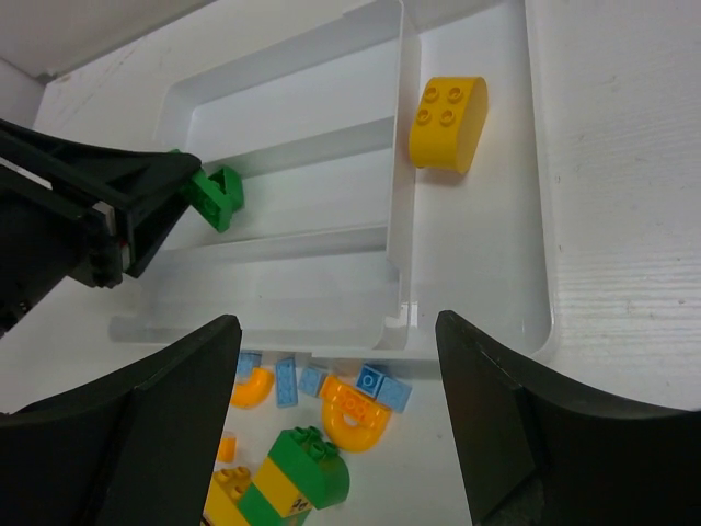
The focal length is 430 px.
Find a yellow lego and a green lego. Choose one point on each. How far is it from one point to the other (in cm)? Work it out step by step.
Yellow lego: pixel (451, 114), depth ~ 26.2 cm
Green lego: pixel (310, 460), depth ~ 25.3 cm
Gap in the image plane ~ 22.3 cm
Depth gap = 26.2 - 25.3 = 0.9 cm
Total distance = sqrt(gap in the image plane**2 + depth gap**2) = sqrt(22.3**2 + 0.9**2) = 22.3 cm
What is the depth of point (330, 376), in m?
0.28
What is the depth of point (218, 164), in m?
0.38
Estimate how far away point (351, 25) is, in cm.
34.5
